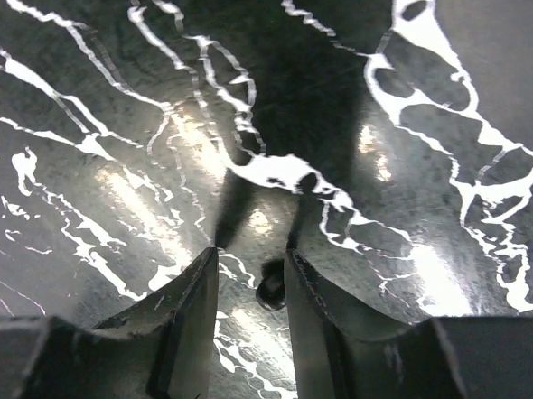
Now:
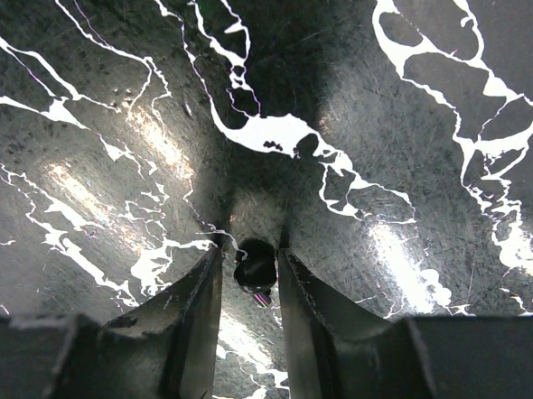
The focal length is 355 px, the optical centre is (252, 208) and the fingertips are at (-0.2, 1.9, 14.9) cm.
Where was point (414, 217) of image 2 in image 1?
[414, 254]
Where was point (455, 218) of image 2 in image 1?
[457, 258]
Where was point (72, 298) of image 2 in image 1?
[98, 304]
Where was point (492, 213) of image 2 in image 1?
[496, 255]
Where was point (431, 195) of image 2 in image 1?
[431, 234]
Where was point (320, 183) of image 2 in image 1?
[320, 217]
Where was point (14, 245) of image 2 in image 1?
[51, 255]
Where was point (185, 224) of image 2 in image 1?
[197, 246]
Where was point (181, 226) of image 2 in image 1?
[193, 248]
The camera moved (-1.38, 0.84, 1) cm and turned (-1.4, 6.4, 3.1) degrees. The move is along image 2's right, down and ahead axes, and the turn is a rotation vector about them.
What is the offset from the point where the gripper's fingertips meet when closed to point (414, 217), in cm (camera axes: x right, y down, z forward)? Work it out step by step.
Match in image 1: (414, 254)
Lens distortion: small
Without the rotation = (414, 254) rotated by (1.4, -6.4, -3.1) degrees = (370, 236)
Disparity in x = 370 - 414 = -44 px
Pixels from centre = 370 - 252 = 118 px
Depth = (focal length · move right - pixels from centre · move ahead) / disparity = (355 · (-1.38) - 118 · 1) / (-44) = (-489.9 - 118) / (-44) = -607.9 / (-44) = 13.8 cm
Right of the camera = (x - centre x) · depth / focal length = (414 - 252) · 13.8 / 355 = 6.3 cm
Down from the camera = (y - centre y) · depth / focal length = (217 - 208) · 13.8 / 355 = 0.3 cm
Offset = (right, down, depth) - fingertips = (6.3, 0.3, 13.8) - (-0.2, 1.9, 14.9) = (6.5, -1.6, -1.1) cm
Between the fingers? no
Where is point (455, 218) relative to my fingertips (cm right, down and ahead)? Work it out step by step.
Match in image 1: (457, 258)
Lens distortion: small
Without the rotation = (457, 258) rotated by (1.4, -6.4, -3.1) degrees = (409, 237)
Disparity in x = 409 - 455 = -46 px
Pixels from centre = 409 - 252 = 157 px
Depth = (focal length · move right - pixels from centre · move ahead) / disparity = (355 · (-1.38) - 157 · 1) / (-46) = (-489.9 - 157) / (-46) = -646.9 / (-46) = 14.1 cm
Right of the camera = (x - centre x) · depth / focal length = (455 - 252) · 14.1 / 355 = 8.1 cm
Down from the camera = (y - centre y) · depth / focal length = (218 - 208) · 14.1 / 355 = 0.4 cm
Offset = (right, down, depth) - fingertips = (8.1, 0.4, 14.1) - (-0.2, 1.9, 14.9) = (8.3, -1.5, -0.8) cm
Between the fingers? no
